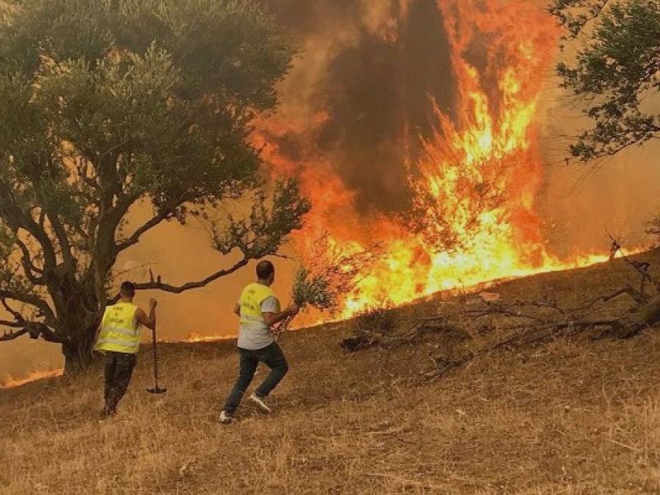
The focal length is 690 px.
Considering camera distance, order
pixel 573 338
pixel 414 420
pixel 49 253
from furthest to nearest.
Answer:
pixel 49 253
pixel 573 338
pixel 414 420

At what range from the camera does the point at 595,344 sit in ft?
36.1

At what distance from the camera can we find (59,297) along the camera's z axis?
21.8 meters

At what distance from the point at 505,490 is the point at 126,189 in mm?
16579

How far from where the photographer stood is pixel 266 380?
34.1 ft

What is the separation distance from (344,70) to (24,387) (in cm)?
2094

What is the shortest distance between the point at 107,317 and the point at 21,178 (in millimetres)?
9629

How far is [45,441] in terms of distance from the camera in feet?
35.3

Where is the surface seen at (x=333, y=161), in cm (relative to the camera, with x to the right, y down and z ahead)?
(17, -394, 3163)

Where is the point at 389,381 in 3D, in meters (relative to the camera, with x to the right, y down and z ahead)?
(1.00, 2.27, 11.67)

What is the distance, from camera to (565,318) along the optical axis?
39.4 feet

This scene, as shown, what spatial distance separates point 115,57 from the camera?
21010 millimetres

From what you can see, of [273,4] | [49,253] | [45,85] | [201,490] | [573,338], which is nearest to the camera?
[201,490]

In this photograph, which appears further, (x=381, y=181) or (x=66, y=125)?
(x=381, y=181)

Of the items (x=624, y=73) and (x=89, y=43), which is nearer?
(x=624, y=73)

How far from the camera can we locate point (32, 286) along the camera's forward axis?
2009 cm

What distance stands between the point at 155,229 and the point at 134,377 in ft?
70.8

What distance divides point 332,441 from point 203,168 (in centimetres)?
1479

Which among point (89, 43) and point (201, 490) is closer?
point (201, 490)

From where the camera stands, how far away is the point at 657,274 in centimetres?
1925

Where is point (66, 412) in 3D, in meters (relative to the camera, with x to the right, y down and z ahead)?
(-5.52, 3.45, 14.40)

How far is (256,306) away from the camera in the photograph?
32.2ft

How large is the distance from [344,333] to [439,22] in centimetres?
1925
